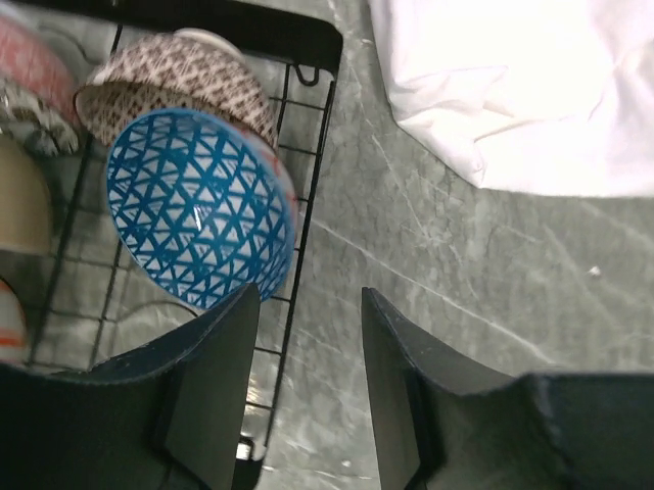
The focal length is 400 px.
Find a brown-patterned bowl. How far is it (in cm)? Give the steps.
Position in the image: (167, 70)
Endpoints: (82, 87), (264, 92)
Size in pixels = √((264 − 82)² + (92 − 87)²) = 182 px
True size ≈ 9.1 cm
Depth = focal length × true size ÷ size in pixels = 400 × 9.1 ÷ 182 = 20.0 cm
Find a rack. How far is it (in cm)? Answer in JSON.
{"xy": [305, 45], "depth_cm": 27.6}
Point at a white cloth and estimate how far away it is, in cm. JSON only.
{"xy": [527, 94], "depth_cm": 32.5}
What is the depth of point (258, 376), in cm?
28.6
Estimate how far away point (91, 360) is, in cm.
27.7
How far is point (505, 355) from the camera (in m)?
0.30
